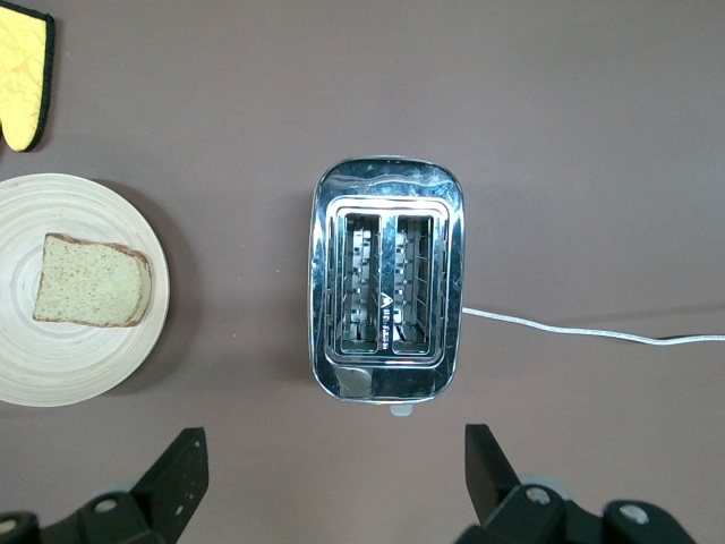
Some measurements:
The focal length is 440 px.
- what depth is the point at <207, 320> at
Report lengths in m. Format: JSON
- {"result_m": 0.620}
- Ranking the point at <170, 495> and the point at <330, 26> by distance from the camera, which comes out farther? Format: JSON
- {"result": "point at <330, 26>"}
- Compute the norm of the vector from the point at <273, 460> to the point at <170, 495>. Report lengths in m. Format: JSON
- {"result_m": 0.560}
